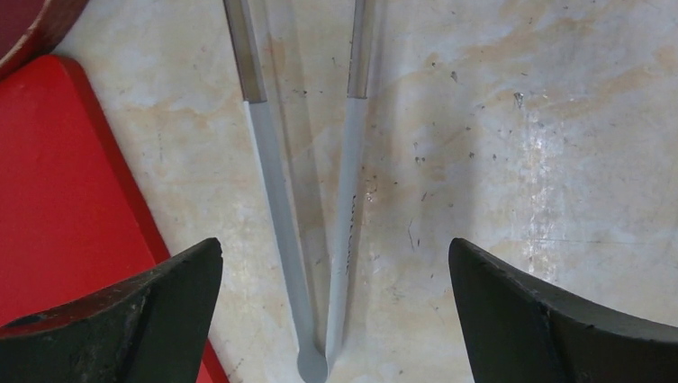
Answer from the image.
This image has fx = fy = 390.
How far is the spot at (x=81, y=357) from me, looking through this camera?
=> approx. 6.9 centimeters
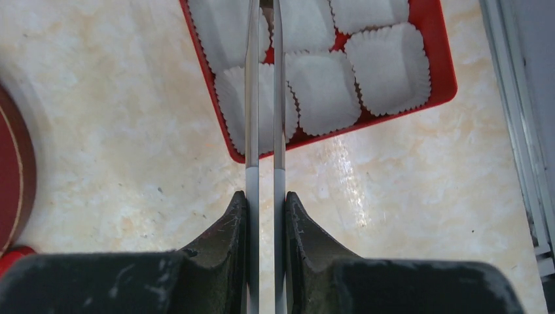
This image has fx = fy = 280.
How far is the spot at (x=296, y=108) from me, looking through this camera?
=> approx. 27.7 centimeters
